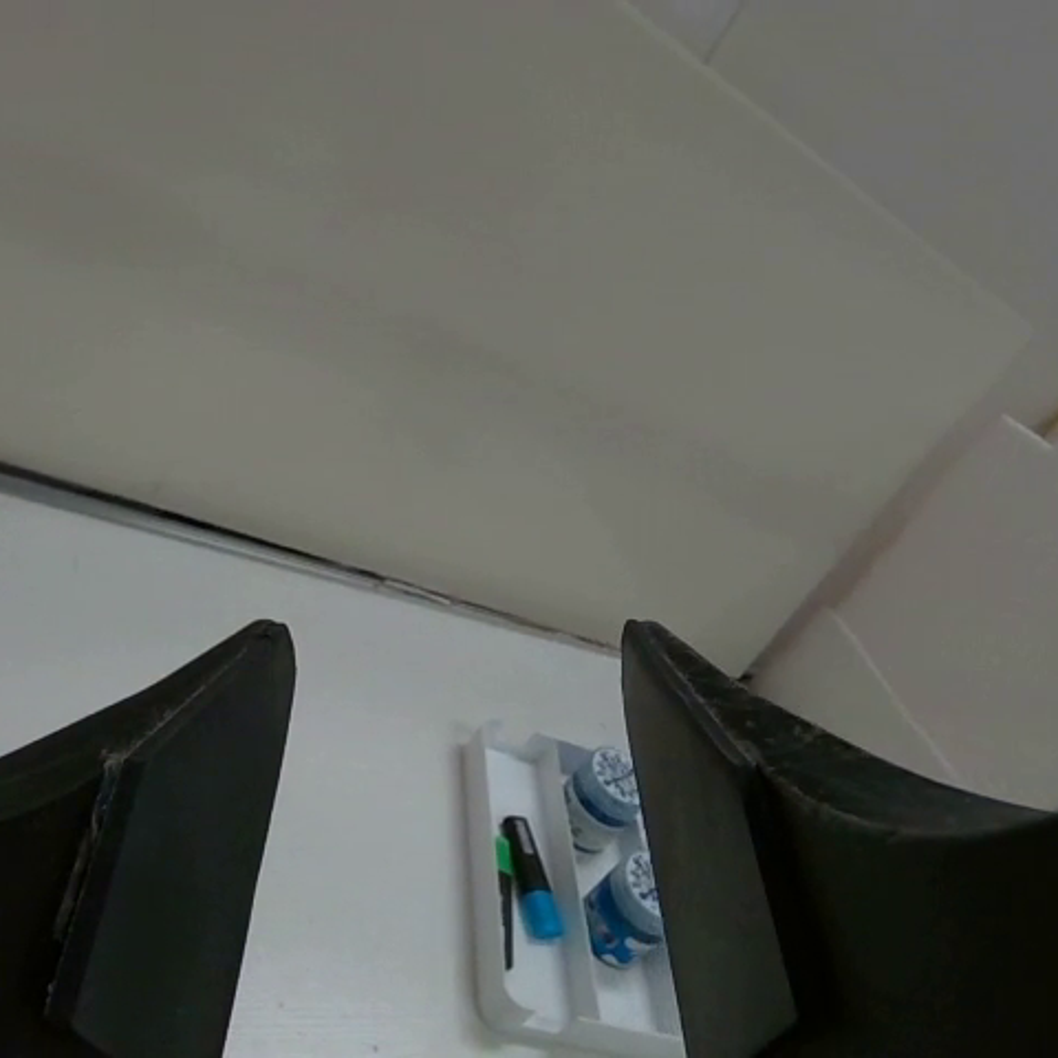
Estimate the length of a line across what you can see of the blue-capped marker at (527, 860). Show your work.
True size ≈ 10.1 cm
Edges: (517, 817), (547, 939)
Apparent size = √((547 - 517)² + (939 - 817)²) = 126 px
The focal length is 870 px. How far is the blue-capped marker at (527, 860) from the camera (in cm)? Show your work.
Depth = focal length · true size / apparent size = 870 · 10.1 / 126 = 69.7 cm
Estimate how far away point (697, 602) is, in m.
1.08
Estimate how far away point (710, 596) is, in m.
1.08
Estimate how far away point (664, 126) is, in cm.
70.8
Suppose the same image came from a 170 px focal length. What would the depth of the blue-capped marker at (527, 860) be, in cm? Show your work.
Depth = focal length · true size / apparent size = 170 · 10.1 / 126 = 13.6 cm
